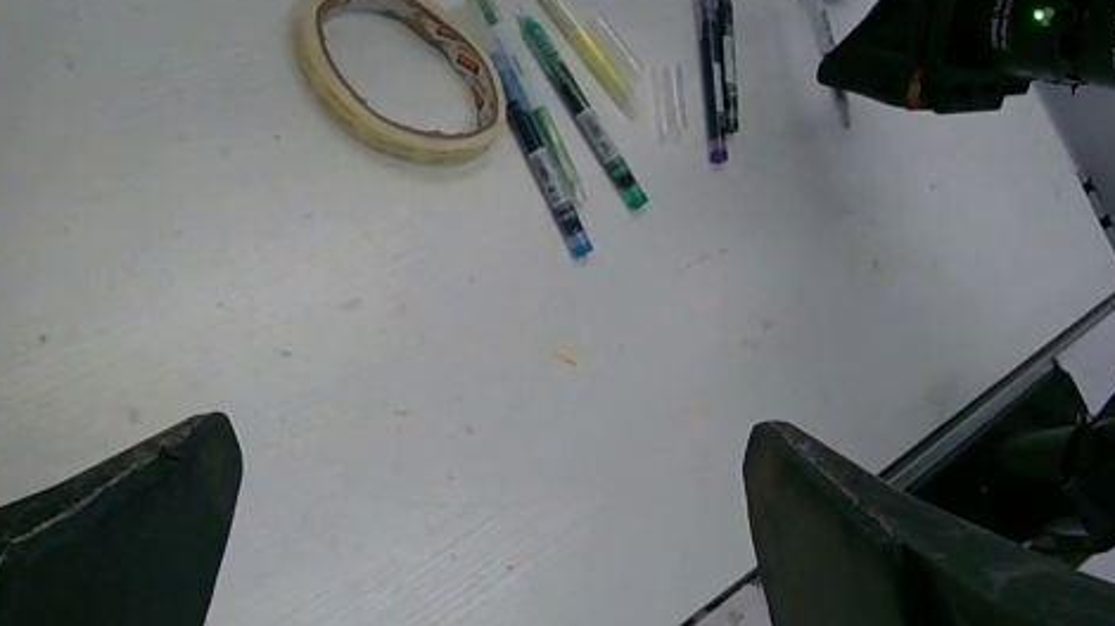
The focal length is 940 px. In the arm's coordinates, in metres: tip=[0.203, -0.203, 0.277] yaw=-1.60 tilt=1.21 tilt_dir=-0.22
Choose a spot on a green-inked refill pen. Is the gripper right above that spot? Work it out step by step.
Green-inked refill pen: pixel (542, 46)
Where the gripper would land: (219, 536)
Error right in the picture ≈ 0.138 m
Error up in the picture ≈ 0.255 m
Picture right, in the arm's axes = (cos(yaw), sin(yaw)) = (cos(-1.60), sin(-1.60)) = (-0.029, -1.000)
Picture up, in the arm's axes = (-sin(yaw), cos(yaw)) = (1.000, -0.029)
Move = error right × picture right + error up × picture up = 0.138 × (-0.029, -1.000) + 0.255 × (1.000, -0.029) = (0.251, -0.145) m
Goal = tip + move = (0.203, -0.203) + (0.251, -0.145) = (0.454, -0.348) m
Distance to move = √(0.251² + (-0.145)²) = 0.290 m
Lined up (within 0.02 m)? 0.290 ≥ 0.02, so no
